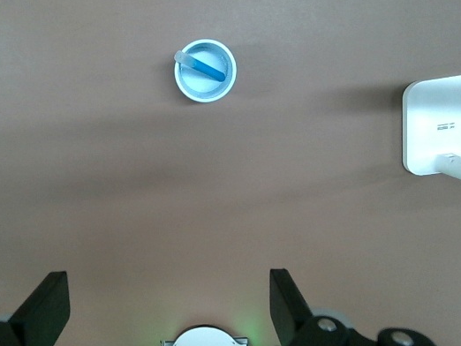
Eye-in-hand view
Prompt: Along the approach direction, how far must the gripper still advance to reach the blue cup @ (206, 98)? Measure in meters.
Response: 0.359

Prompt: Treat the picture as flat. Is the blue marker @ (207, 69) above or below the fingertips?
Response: above

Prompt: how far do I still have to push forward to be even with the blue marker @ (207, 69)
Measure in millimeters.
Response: 417

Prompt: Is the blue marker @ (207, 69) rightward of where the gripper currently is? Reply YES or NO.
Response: YES

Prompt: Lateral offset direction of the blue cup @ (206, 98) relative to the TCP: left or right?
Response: right

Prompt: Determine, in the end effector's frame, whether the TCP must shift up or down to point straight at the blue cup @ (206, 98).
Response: up

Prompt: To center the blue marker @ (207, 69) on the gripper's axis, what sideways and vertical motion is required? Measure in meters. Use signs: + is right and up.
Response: 0.041, 0.147

